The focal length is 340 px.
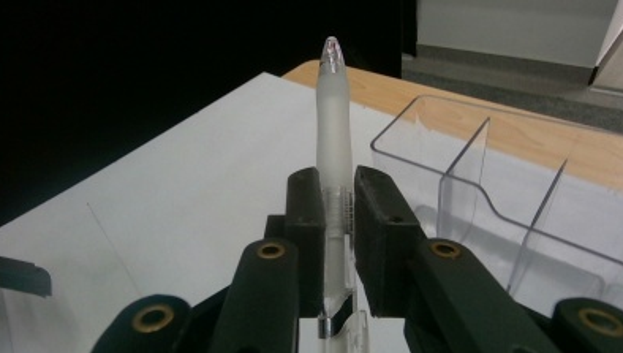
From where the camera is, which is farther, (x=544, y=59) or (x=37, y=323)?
(x=544, y=59)

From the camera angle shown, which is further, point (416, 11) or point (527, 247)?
point (416, 11)

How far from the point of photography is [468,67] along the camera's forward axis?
5.352 ft

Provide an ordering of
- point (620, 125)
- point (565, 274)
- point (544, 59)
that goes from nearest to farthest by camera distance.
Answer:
point (565, 274) < point (620, 125) < point (544, 59)

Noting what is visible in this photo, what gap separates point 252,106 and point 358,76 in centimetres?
16.2

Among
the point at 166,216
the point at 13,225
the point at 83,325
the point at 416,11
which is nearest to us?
the point at 83,325

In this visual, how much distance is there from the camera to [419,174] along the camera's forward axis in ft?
0.575

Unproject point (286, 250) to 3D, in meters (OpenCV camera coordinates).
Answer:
(-0.005, 0.015, 0.070)

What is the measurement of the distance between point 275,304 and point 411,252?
33 mm

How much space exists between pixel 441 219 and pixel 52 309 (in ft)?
1.016

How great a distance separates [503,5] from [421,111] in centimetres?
150.9

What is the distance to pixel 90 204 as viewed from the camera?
37.1 centimetres

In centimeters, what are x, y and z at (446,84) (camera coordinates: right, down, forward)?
(61.5, -41.8, 157.0)

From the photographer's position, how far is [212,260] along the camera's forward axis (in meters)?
0.282

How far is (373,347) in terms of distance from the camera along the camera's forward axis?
0.208 metres

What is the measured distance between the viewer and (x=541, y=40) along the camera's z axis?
53.79 inches

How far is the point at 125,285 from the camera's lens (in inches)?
11.04

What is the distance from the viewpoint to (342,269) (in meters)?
0.085

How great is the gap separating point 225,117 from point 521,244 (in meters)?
0.373

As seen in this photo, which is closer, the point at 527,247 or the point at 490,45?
the point at 527,247

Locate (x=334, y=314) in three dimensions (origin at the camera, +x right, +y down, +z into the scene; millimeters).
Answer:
(5, 33, 82)

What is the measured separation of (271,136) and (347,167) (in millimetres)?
310

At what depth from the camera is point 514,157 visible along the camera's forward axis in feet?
0.706
